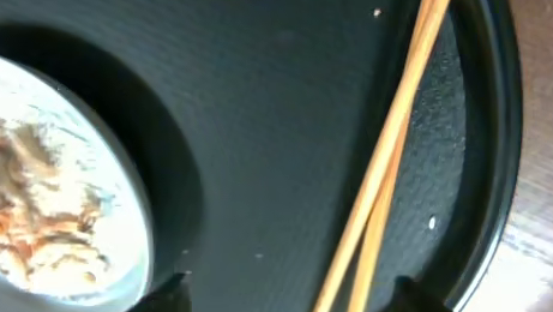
> What's the depth of the chopsticks located at column 396, row 153 in this frame?
(A) 173 millimeters (B) 98 millimeters (C) 305 millimeters
(A) 173 millimeters
> how far is it pixel column 353, row 193 to the chopsticks located at column 396, row 153
(A) 63 millimeters (B) 31 millimeters
(B) 31 millimeters
> In this picture, how far from the camera is pixel column 437, row 220?
(A) 183 millimeters (B) 108 millimeters
(A) 183 millimeters
> distance from camera to pixel column 300, row 138?
(A) 103 millimeters (B) 186 millimeters
(B) 186 millimeters
